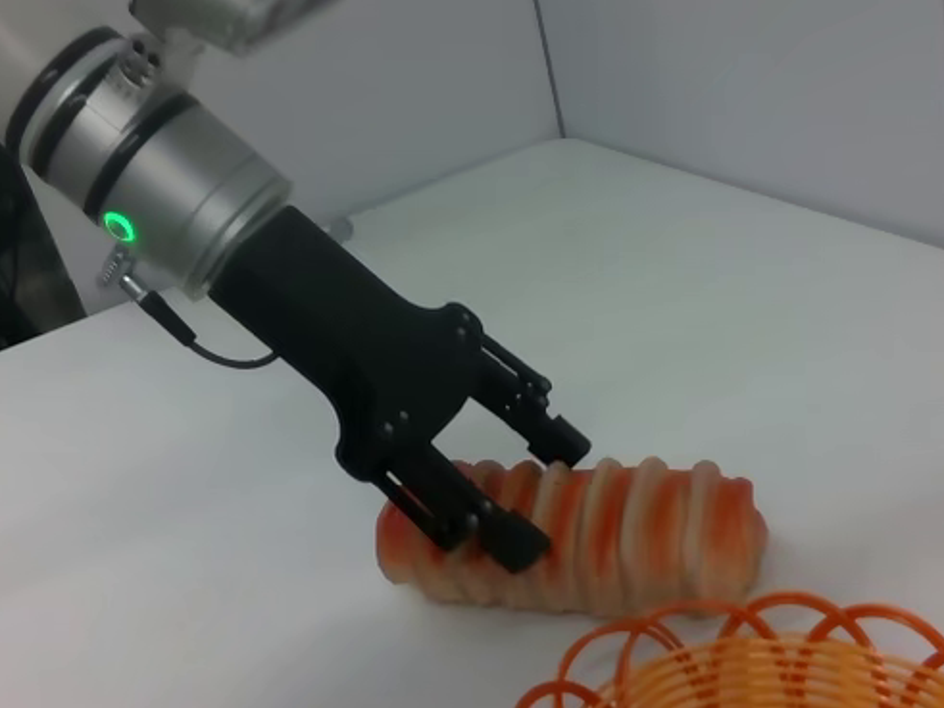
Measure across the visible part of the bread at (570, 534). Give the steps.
Physical size ≈ 5.4 cm
Edges: (568, 469), (573, 613)
Size in pixels = √((573 − 568)² + (613 − 469)²) = 144 px
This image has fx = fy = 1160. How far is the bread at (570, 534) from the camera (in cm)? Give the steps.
Depth = focal length × physical size / size in pixels = 1160 × 5.4 / 144 = 43.5 cm
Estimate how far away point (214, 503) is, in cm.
57.3
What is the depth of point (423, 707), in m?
0.41
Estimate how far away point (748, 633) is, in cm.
38.4
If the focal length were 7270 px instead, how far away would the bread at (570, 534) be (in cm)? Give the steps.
Depth = focal length × physical size / size in pixels = 7270 × 5.4 / 144 = 272.6 cm
